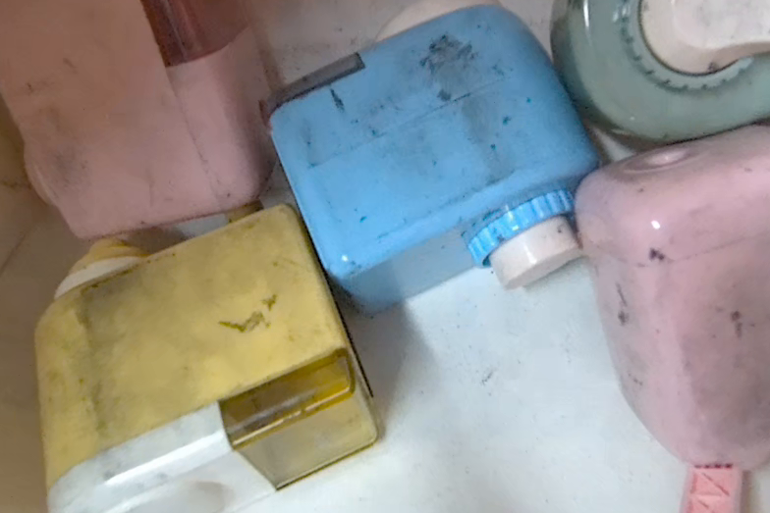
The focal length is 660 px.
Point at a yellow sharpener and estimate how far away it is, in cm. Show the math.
Pixel: (207, 397)
Edges: (42, 427), (336, 311)
Span in pixels = sqrt((336 - 42)^2 + (427 - 311)^2) = 316 px
True span ≈ 8.0 cm
Distance from the camera = focal length * true span / span in pixels = 660 * 8.0 / 316 = 16.7 cm
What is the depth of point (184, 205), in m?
0.204
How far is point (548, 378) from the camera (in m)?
0.198
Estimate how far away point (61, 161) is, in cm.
19.8
